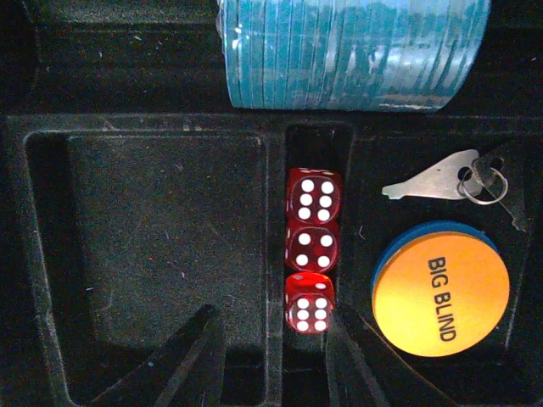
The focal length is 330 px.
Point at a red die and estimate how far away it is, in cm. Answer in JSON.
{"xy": [308, 290], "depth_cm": 11.0}
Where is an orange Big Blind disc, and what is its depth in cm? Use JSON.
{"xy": [442, 288], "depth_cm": 11.7}
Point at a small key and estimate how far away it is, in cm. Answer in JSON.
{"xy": [438, 181], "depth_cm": 11.5}
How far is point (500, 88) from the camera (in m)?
0.102
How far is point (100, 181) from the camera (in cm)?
11.4
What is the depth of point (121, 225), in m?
0.119
